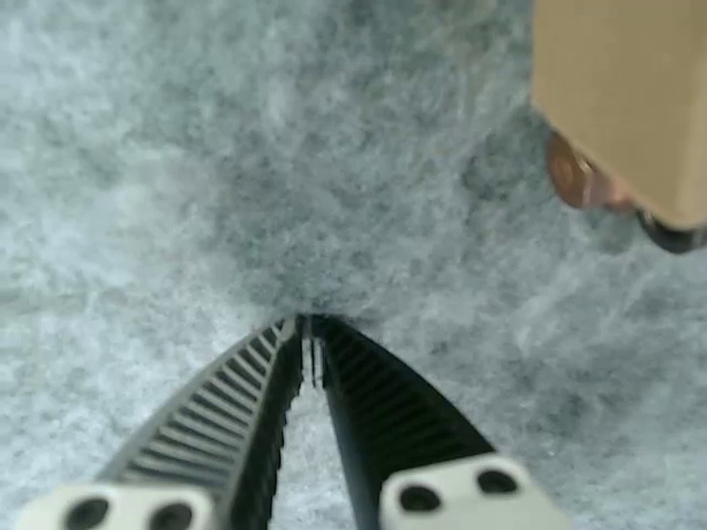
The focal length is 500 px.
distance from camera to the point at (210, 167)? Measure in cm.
Approximately 8.5 cm.
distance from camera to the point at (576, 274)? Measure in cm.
Approximately 10.4 cm.
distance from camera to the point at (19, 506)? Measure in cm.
Approximately 14.0 cm.
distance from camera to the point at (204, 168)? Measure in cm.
Approximately 8.5 cm.
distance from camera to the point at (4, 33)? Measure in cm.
Approximately 7.1 cm.
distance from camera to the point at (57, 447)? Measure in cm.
Approximately 12.6 cm.
